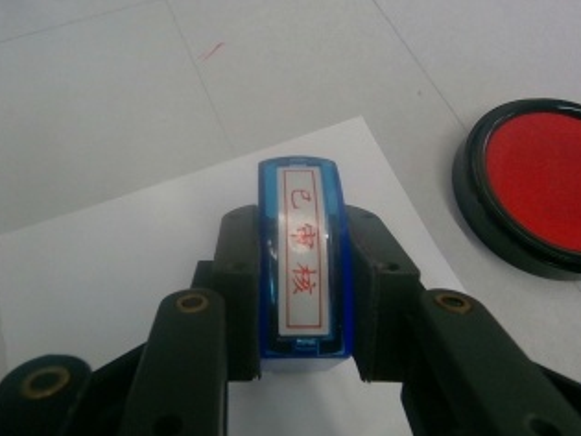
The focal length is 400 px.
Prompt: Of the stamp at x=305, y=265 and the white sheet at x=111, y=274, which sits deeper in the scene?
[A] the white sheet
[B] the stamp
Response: [A]

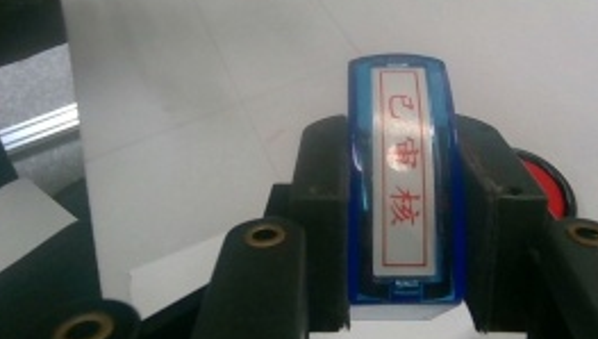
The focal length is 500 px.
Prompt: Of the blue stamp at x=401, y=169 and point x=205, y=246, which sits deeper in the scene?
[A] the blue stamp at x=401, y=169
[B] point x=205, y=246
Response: [B]

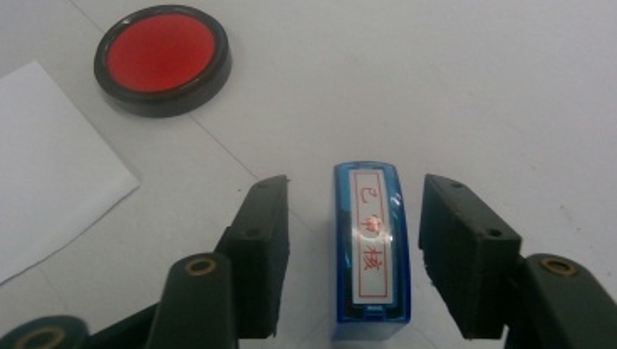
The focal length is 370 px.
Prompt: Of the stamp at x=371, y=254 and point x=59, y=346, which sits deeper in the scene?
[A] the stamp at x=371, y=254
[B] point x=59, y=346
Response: [A]

